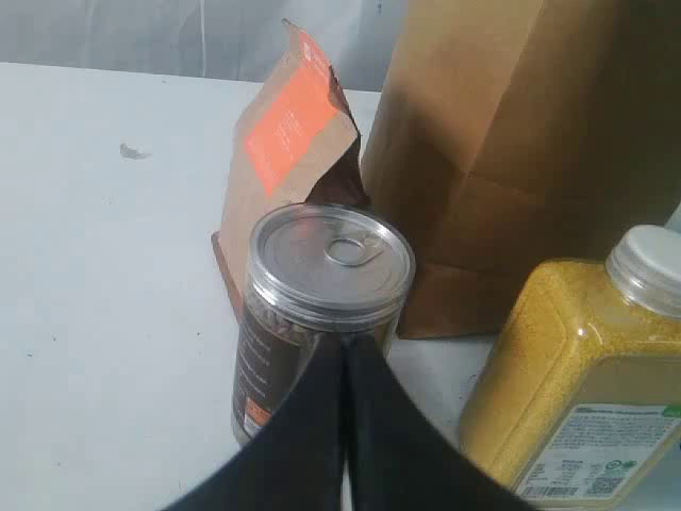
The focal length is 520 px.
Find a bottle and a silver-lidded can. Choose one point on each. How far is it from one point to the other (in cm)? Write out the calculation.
Bottle: at (570, 415), depth ≈ 22.3 cm
Silver-lidded can: at (330, 272), depth ≈ 21.9 cm
Difference in the image plane ≈ 11.8 cm
Depth difference = 22.3 − 21.9 = 0.4 cm
Distance = √(difference in the image plane² + depth difference²) = √(11.8² + 0.4²) = 11.8 cm
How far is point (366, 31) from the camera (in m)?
0.784
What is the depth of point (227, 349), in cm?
32.0
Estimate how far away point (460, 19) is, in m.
0.255
